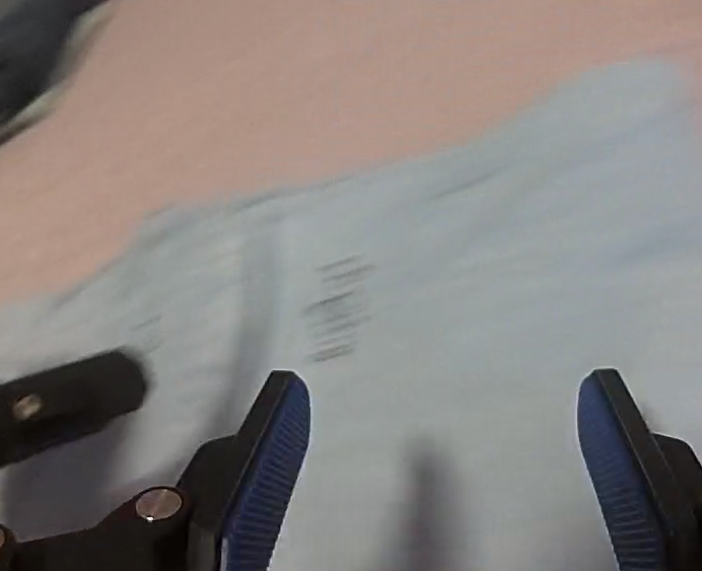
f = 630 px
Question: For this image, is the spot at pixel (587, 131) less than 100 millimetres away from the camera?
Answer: No.

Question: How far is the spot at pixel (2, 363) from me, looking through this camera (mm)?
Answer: 352 millimetres.

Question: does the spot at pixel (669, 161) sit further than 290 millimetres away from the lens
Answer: No.

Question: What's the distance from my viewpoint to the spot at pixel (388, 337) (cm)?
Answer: 21.6 centimetres.

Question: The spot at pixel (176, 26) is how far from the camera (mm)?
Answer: 524 millimetres.

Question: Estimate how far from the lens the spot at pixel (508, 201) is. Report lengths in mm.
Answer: 219 millimetres.

